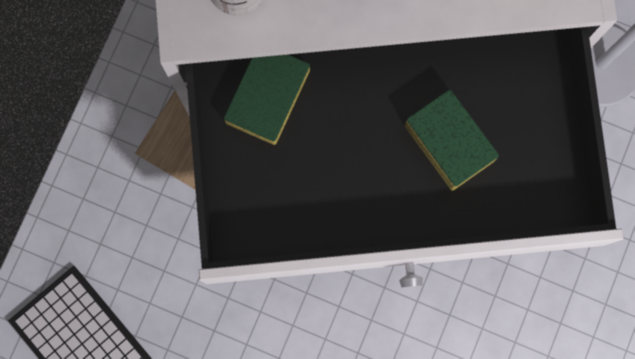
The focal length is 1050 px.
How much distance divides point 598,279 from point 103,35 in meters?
1.277

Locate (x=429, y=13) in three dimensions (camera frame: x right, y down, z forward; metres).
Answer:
(0.126, -0.188, 1.186)

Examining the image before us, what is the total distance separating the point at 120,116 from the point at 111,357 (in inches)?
15.01

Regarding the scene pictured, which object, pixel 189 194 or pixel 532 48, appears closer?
pixel 532 48

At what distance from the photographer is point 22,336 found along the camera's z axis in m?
1.614

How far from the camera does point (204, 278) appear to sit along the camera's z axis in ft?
3.790

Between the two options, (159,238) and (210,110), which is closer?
(210,110)

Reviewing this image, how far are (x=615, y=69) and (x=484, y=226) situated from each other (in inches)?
22.45

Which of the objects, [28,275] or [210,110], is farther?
[28,275]

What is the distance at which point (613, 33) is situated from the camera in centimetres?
169.4

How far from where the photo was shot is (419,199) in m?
1.249

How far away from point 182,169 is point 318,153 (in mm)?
465

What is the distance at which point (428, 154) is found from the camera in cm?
123.7

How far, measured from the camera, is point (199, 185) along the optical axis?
1186mm

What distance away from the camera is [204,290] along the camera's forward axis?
5.382 ft

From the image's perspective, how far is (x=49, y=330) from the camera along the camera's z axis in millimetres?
1613

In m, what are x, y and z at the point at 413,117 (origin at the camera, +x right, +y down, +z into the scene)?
(0.112, -0.072, 1.228)

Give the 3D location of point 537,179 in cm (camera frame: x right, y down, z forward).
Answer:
(26.2, 0.0, 125.4)

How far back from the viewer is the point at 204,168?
1232mm

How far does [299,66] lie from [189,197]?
48.1 centimetres

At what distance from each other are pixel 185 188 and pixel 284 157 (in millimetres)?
444
